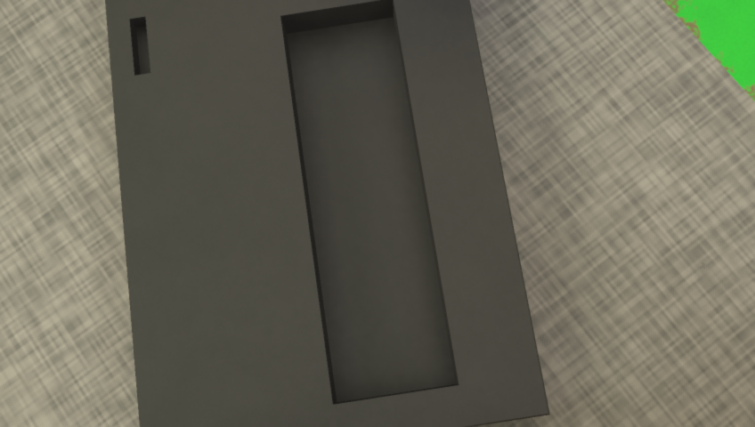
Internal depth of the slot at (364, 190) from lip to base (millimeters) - 15 mm
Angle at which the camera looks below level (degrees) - 78°
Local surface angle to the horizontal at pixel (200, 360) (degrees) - 0°
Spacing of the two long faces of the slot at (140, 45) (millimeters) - 6 mm
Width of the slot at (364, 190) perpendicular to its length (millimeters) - 41 mm
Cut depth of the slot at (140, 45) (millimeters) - 7 mm
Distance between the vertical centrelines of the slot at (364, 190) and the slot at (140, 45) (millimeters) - 97 mm
